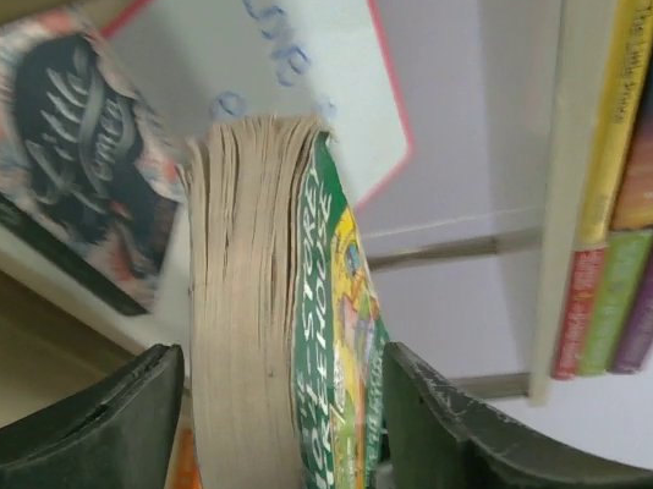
how far in front of the tool tip is the floral book seen at 14,109, along the approach
In centimetres, please.
Answer: 15.3
teleop check: sideways distance from claw to the floral book seen at 14,109? In centimetres, please. Positive means right.
Answer: -14.0
